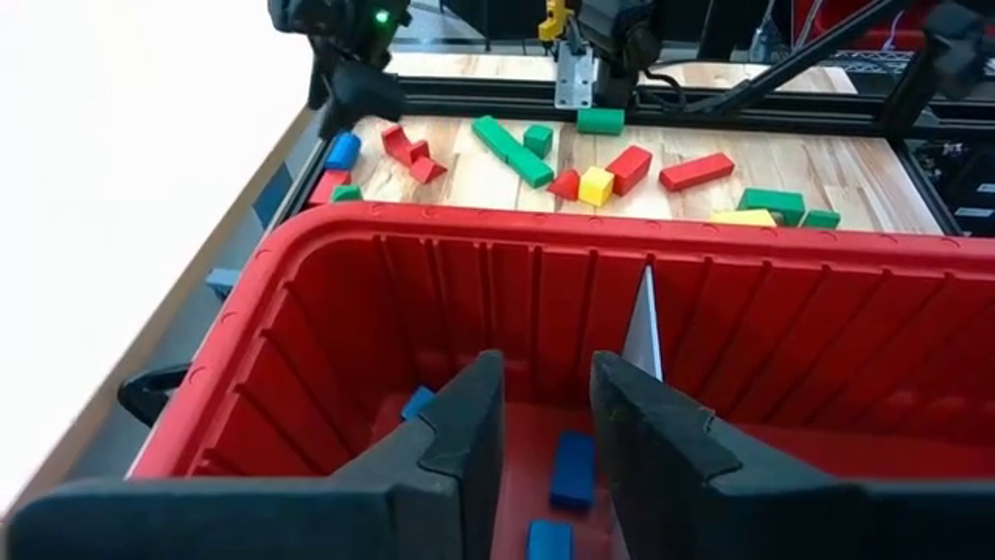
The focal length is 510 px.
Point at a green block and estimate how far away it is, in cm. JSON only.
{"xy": [785, 203], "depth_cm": 54.8}
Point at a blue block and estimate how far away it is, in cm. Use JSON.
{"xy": [571, 487], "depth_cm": 35.9}
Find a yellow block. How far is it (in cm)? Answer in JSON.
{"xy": [596, 179], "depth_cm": 57.9}
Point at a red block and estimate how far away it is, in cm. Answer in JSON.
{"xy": [695, 171], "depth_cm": 60.5}
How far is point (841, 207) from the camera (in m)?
0.579
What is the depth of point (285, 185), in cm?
63.2
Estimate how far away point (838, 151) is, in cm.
64.5
